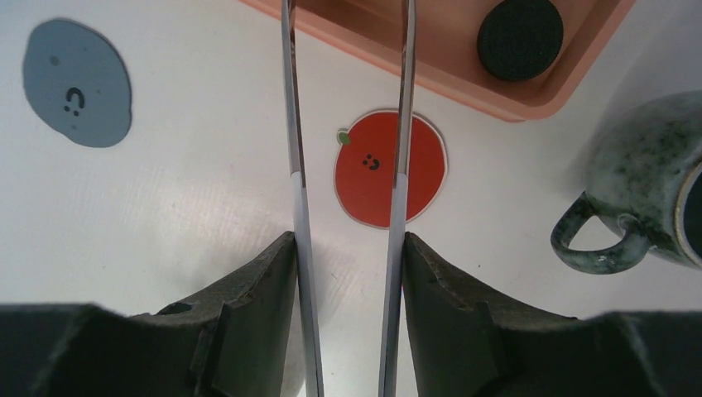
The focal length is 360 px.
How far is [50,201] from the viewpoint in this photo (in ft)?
0.967

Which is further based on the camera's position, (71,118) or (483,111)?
(71,118)

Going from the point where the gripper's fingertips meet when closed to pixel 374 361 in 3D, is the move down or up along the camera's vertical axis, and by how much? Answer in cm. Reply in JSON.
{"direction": "down", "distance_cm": 12.8}

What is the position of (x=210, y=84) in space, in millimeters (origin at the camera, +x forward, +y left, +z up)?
(254, 102, 81)

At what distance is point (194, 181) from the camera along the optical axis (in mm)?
278

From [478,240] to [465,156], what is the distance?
66mm

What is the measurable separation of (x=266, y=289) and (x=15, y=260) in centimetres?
36.0

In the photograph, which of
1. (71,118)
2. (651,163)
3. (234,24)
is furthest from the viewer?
(71,118)

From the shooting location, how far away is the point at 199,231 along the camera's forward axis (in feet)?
0.957

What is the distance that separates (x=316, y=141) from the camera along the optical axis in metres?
0.260

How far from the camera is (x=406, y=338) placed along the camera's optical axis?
1.011 ft

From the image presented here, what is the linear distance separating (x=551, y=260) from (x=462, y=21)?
188mm

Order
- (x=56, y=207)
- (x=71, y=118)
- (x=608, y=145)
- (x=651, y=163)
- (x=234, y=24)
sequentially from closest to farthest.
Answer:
1. (x=651, y=163)
2. (x=608, y=145)
3. (x=234, y=24)
4. (x=71, y=118)
5. (x=56, y=207)

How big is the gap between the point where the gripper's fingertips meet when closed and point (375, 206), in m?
0.122

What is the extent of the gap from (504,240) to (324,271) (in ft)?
0.472

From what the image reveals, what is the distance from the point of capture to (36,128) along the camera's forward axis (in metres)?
0.275

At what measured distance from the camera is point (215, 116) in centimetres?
26.1

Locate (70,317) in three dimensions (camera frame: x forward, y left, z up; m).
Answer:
(0.034, 0.027, -0.011)

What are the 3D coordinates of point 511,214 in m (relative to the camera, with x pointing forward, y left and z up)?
(0.265, -0.117, -0.012)

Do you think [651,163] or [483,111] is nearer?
[651,163]

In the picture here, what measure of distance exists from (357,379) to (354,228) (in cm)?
14.9

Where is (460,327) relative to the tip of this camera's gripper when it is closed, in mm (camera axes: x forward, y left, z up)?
(-79, -23, -9)

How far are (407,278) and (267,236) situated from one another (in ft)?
0.598

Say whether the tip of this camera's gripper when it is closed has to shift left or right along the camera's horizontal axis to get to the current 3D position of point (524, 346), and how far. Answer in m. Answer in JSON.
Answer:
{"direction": "right", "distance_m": 0.024}

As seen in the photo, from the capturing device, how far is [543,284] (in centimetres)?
28.0

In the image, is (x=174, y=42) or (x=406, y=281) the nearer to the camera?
(x=406, y=281)

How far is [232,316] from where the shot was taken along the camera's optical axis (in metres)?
0.068
